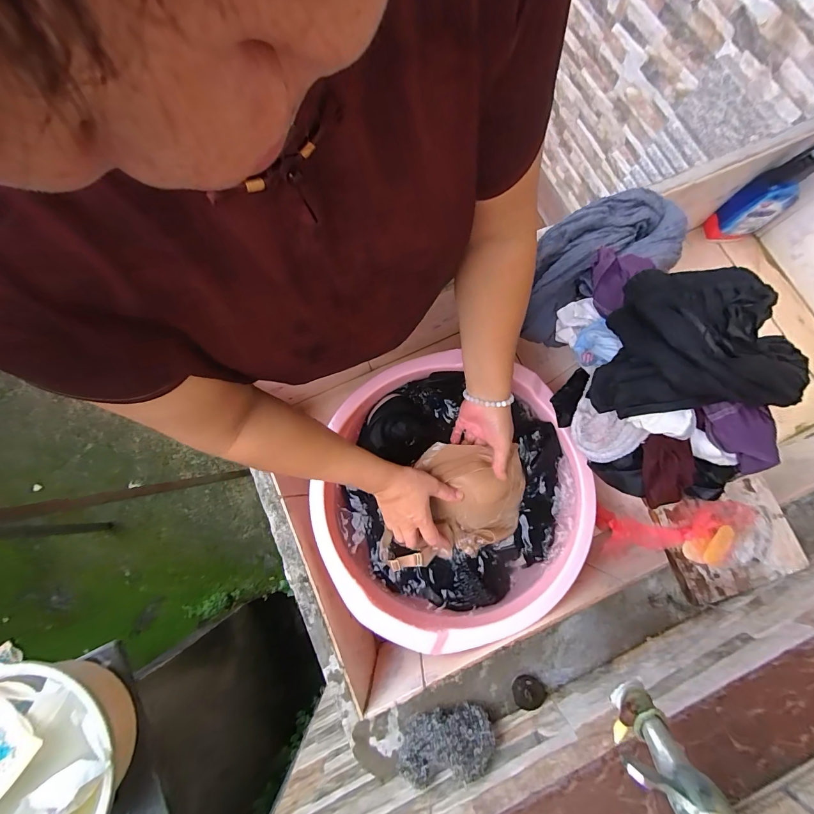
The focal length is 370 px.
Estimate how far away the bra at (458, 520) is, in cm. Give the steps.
Opposite edges: (385, 527), (516, 526)
Real size ≈ 19.5 cm
Size in pixels = √((516 − 385)² + (527 − 526)²) = 131 px
Distance = focal length × real size ÷ size in pixels = 370 × 19.5 ÷ 131 = 55.1 cm
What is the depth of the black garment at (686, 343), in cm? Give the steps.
Opposite edges: (591, 378), (808, 363)
Real size ≈ 24.2 cm
Size in pixels = √((808 − 591)² + (378 − 363)²) = 218 px
Distance = focal length × real size ÷ size in pixels = 370 × 24.2 ÷ 218 = 41.1 cm
